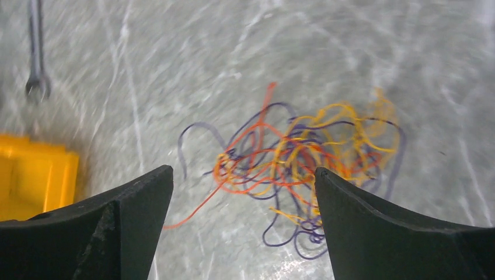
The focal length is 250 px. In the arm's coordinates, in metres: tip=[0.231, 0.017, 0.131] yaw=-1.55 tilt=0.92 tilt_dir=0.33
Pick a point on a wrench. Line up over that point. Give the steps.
Wrench: at (38, 88)
Where the gripper would land: (291, 156)
Error right in the picture ≈ -0.412 m
Error up in the picture ≈ 0.098 m
Picture right, in the arm's axes = (cos(yaw), sin(yaw)) = (cos(-1.55), sin(-1.55)) = (0.021, -1.000)
Picture up, in the arm's axes = (-sin(yaw), cos(yaw)) = (1.000, 0.021)
Move = error right · picture right + error up · picture up = -0.412 · (0.021, -1.000) + 0.098 · (1.000, 0.021) = (0.089, 0.414) m
Goal = tip + move = (0.231, 0.017) + (0.089, 0.414) = (0.320, 0.431) m
Distance to move = √(0.089² + 0.414²) = 0.423 m
Lined up before the move (within 0.02 m)? 0.423 ≥ 0.02, so no
